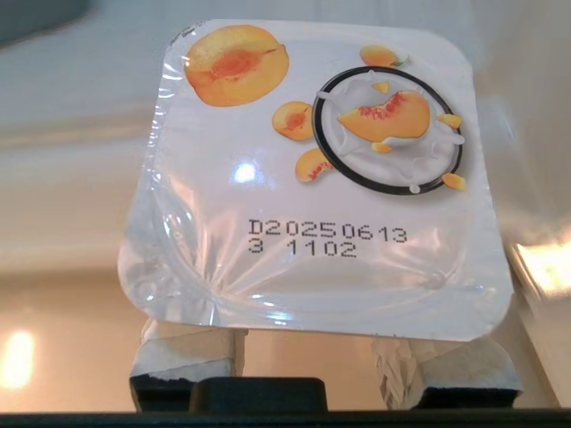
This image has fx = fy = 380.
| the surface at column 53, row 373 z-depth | 8.2 inches |
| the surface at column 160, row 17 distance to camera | 8.9 inches |
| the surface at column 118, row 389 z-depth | 8.0 inches |
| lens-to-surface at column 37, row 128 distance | 8.1 inches |
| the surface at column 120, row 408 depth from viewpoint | 8.0 inches |
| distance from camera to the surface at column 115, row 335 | 8.4 inches |
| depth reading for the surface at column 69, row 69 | 8.6 inches |
